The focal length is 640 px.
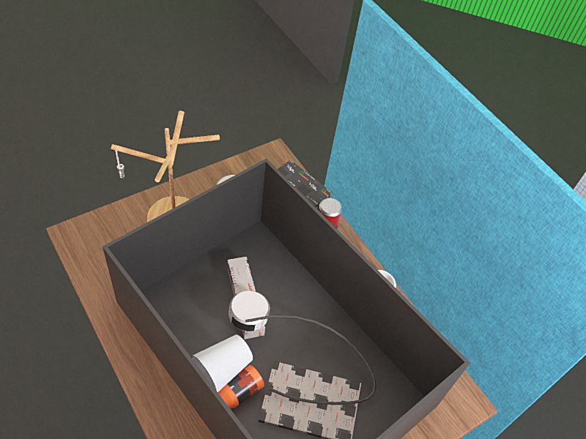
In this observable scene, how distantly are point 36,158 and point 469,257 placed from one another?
1917 mm

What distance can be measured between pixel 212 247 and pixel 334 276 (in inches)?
12.00

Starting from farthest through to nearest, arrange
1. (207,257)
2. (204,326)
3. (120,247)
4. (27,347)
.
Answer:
1. (27,347)
2. (207,257)
3. (204,326)
4. (120,247)

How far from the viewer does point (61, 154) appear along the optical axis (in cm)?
271.6

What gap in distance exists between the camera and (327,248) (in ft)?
4.47

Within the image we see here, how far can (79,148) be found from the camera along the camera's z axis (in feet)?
9.01

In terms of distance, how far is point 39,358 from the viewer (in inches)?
85.54

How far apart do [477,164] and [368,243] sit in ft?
2.07

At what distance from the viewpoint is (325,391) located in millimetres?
1310

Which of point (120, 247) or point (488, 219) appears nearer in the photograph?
point (120, 247)

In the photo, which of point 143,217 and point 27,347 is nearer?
point 143,217

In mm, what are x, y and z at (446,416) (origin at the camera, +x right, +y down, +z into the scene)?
(317, 407, 1319)

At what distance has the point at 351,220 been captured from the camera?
79.63 inches

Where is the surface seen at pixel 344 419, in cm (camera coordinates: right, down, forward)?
(10.3, 40.1, 127.9)

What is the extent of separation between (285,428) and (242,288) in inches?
12.31

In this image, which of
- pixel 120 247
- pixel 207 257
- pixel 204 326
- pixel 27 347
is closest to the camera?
pixel 120 247

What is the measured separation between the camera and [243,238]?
5.031 ft

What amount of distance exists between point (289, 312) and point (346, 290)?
140 mm

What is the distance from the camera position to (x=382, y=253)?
1.93m

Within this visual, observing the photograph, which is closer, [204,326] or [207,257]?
[204,326]

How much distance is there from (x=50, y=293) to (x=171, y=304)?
1102mm

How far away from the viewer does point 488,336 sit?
5.336ft

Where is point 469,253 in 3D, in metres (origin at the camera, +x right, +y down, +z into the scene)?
(0.430, 0.083, 1.560)
